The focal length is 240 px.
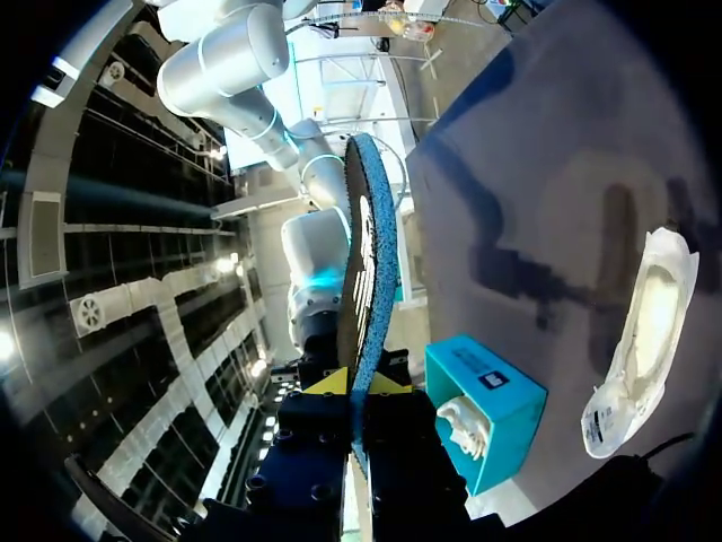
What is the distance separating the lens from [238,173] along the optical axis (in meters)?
6.343

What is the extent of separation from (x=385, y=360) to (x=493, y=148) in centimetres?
45.1

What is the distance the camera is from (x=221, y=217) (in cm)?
613.7

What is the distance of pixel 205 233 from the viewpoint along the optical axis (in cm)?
583.4

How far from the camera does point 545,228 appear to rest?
0.306 metres

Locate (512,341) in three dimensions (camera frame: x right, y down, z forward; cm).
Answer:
(33.9, 14.4, 43.5)

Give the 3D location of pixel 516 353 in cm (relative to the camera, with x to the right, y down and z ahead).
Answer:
(34.6, 17.1, 42.4)

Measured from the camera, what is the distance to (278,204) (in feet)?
22.336

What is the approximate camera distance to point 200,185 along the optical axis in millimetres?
5375

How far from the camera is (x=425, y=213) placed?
824 mm

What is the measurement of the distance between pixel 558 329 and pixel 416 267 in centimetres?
149.1

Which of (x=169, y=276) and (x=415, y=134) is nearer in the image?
(x=415, y=134)

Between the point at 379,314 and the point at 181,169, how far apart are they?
7005 millimetres

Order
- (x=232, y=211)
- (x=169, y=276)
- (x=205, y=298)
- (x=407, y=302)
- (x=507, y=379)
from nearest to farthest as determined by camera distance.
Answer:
(x=507, y=379)
(x=407, y=302)
(x=169, y=276)
(x=205, y=298)
(x=232, y=211)

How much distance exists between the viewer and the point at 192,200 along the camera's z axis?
501.6 cm

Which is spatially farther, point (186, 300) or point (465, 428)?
point (186, 300)

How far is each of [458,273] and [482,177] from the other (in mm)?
302

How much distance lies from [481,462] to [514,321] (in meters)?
0.389

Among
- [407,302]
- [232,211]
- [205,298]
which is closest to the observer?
[407,302]

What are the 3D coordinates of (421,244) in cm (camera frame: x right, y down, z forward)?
(25.0, -12.8, 93.2)

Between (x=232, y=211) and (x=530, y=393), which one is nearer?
(x=530, y=393)

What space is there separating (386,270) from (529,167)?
41.3 centimetres

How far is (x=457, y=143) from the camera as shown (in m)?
0.502
